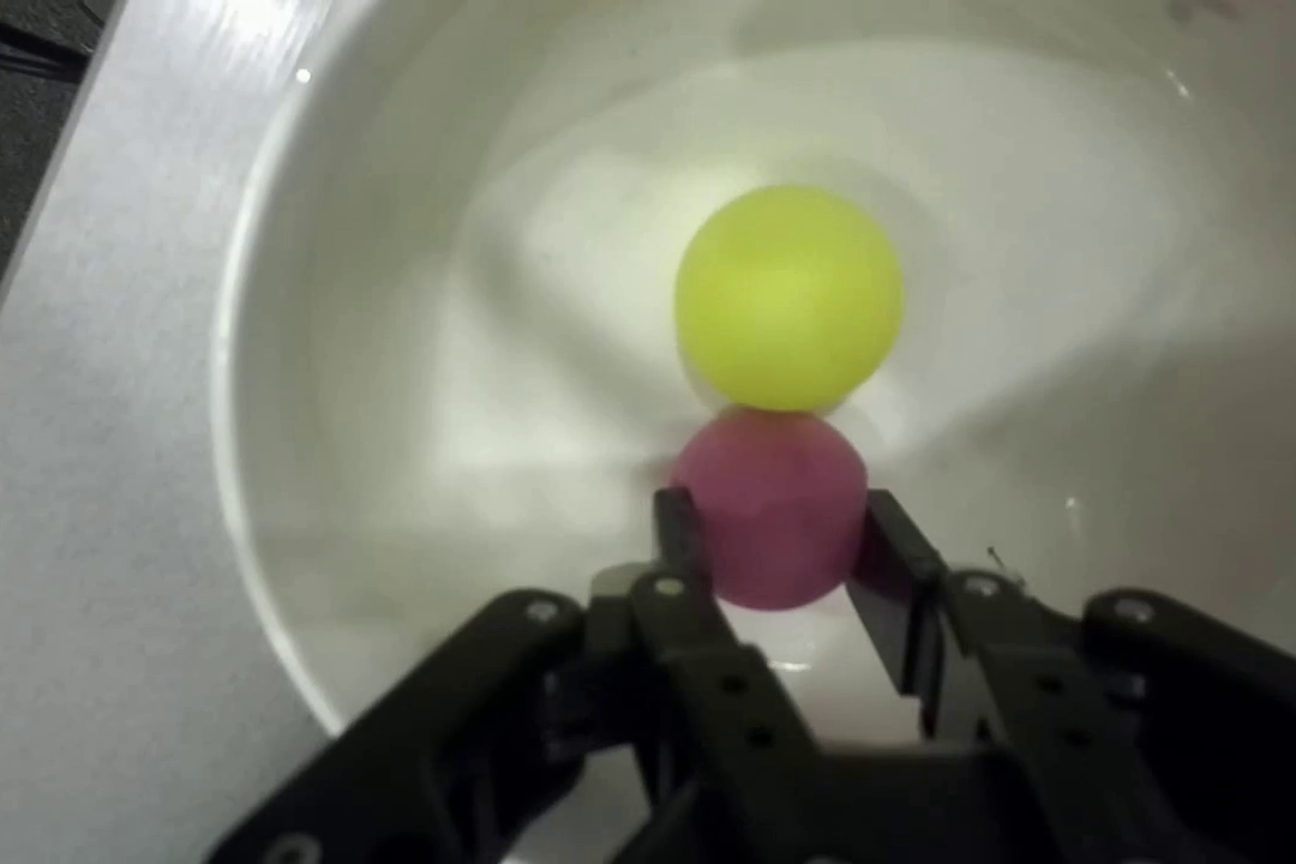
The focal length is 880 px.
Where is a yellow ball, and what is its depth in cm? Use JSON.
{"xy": [791, 271], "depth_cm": 13.8}
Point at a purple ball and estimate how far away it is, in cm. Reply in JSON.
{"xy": [771, 469], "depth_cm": 15.8}
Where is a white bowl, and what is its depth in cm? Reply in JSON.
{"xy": [1101, 154], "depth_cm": 14.9}
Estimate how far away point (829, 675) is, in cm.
18.5
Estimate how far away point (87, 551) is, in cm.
21.3
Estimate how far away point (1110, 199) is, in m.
0.153
